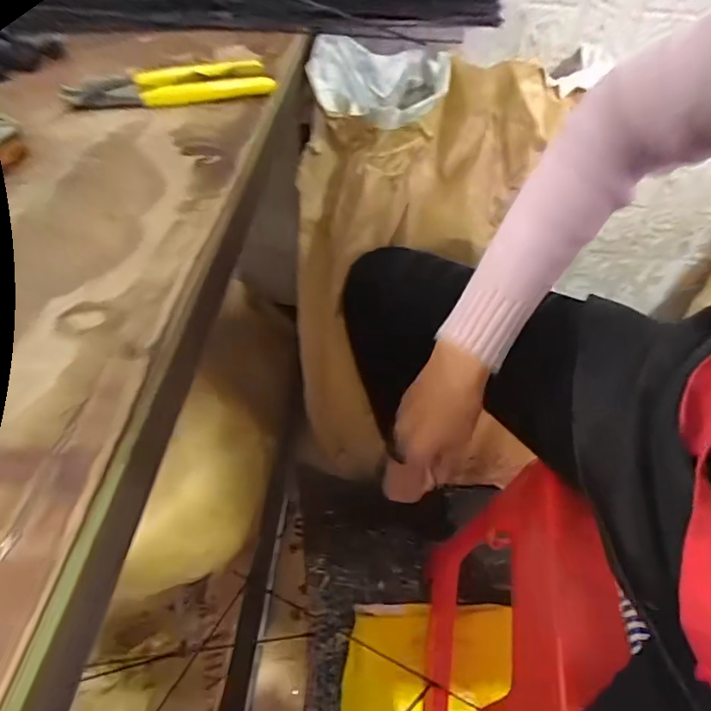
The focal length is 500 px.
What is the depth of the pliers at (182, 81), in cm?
41.2
